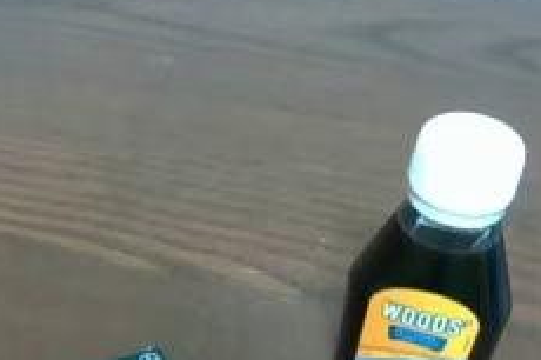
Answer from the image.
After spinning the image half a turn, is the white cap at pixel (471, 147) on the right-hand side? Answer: no
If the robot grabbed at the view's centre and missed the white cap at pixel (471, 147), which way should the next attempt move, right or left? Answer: right
